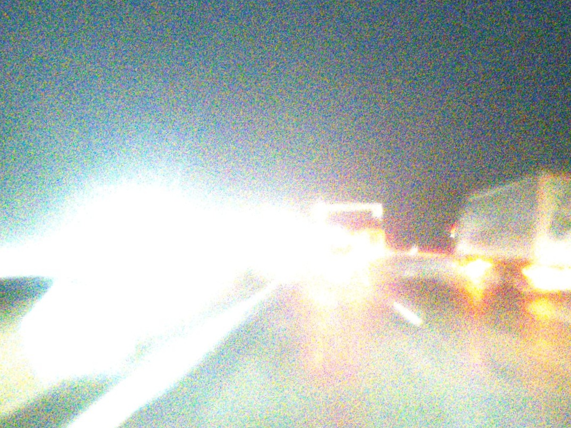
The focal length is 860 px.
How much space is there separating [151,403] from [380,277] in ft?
74.0

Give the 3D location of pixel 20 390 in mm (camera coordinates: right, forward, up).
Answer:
(-2447, 8053, -1560)

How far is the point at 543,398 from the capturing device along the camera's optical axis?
8.75 m

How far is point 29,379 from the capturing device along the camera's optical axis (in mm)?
8468

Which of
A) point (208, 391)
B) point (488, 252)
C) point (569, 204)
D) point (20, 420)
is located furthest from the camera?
point (488, 252)

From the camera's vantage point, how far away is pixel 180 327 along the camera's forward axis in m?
16.0

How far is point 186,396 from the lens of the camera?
8706mm

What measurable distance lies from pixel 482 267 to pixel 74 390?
29615 millimetres

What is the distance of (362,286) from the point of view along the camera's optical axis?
101ft

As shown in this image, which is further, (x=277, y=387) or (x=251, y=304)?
(x=251, y=304)

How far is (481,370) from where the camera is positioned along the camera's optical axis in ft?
35.1

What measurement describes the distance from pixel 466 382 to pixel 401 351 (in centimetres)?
289

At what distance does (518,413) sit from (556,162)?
767 inches

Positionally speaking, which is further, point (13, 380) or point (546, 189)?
point (546, 189)

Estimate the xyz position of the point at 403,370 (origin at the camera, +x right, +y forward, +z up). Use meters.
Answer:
(1.49, 10.72, -1.89)

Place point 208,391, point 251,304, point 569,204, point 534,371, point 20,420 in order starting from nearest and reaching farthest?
point 20,420
point 208,391
point 534,371
point 251,304
point 569,204

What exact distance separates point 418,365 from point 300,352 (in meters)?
1.96

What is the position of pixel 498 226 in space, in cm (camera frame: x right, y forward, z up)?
(662, 2631, -36)

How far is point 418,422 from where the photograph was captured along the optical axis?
7574 millimetres

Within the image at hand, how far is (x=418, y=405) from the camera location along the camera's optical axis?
27.2ft

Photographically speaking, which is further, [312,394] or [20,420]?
[312,394]

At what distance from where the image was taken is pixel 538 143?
85.7ft

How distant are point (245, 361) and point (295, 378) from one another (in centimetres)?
132
